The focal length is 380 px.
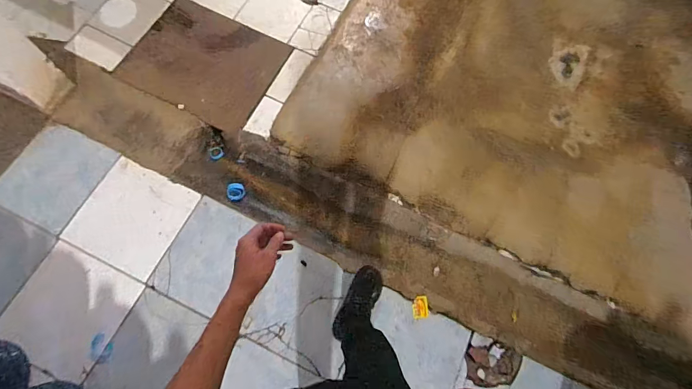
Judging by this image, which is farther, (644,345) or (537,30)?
(537,30)

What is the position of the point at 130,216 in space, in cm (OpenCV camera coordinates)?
(-87.3, 8.9, 155.5)

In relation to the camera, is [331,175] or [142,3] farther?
[142,3]

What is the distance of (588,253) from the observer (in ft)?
5.15

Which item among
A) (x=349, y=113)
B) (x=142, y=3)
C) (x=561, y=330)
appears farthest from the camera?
(x=142, y=3)

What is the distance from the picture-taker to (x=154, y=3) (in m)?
1.93

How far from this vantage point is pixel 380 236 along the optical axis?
1.61m

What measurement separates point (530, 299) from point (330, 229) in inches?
33.31

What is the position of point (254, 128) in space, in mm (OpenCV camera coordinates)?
(-413, -296, 1723)

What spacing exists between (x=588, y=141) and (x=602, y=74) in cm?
37.9

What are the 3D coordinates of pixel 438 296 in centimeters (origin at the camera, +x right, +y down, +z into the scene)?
(37.5, 41.5, 155.5)

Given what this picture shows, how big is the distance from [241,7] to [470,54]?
1177 millimetres

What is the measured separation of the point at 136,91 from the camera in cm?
174.9

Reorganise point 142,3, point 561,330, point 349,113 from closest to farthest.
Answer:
point 561,330
point 349,113
point 142,3

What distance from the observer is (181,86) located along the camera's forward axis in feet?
5.79

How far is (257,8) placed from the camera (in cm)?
190.8

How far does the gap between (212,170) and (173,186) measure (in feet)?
0.56

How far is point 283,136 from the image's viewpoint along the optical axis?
1704 mm

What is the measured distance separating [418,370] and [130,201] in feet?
4.36

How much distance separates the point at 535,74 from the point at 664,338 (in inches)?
50.27

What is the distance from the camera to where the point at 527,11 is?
6.586 ft

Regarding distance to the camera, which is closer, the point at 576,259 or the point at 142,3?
the point at 576,259

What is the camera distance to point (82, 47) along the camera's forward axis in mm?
1748
